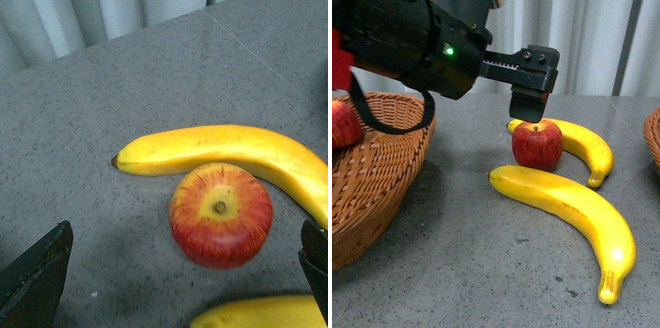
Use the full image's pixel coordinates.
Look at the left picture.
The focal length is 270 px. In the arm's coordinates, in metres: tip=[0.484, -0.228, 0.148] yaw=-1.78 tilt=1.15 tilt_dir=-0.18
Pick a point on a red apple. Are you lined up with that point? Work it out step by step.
Red apple: at (221, 213)
Spot straight below the gripper: (177, 291)
Error right in the image ≈ 0.026 m
Error up in the image ≈ 0.031 m
Image right, in the arm's axes = (cos(yaw), sin(yaw)) = (cos(-1.78), sin(-1.78)) = (-0.208, -0.978)
Image up, in the arm's axes = (-sin(yaw), cos(yaw)) = (0.978, -0.208)
Move = error right · image right + error up · image up = 0.026 · (-0.208, -0.978) + 0.031 · (0.978, -0.208) = (0.025, -0.032) m
New position = tip + move = (0.484, -0.228) + (0.025, -0.032) = (0.509, -0.260) m
Length of the move = √(0.025² + (-0.032)²) = 0.041 m
Lined up (within 0.02 m)? 0.041 ≥ 0.02, so no
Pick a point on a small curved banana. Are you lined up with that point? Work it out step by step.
Small curved banana: at (239, 153)
Spot straight below the gripper: (177, 291)
Error right in the image ≈ 0.052 m
Error up in the image ≈ 0.095 m
Image right, in the arm's axes = (cos(yaw), sin(yaw)) = (cos(-1.78), sin(-1.78)) = (-0.208, -0.978)
Image up, in the arm's axes = (-sin(yaw), cos(yaw)) = (0.978, -0.208)
Move = error right · image right + error up · image up = 0.052 · (-0.208, -0.978) + 0.095 · (0.978, -0.208) = (0.082, -0.071) m
New position = tip + move = (0.484, -0.228) + (0.082, -0.071) = (0.566, -0.299) m
Length of the move = √(0.082² + (-0.071)²) = 0.108 m
Lined up (within 0.02 m)? 0.108 ≥ 0.02, so no
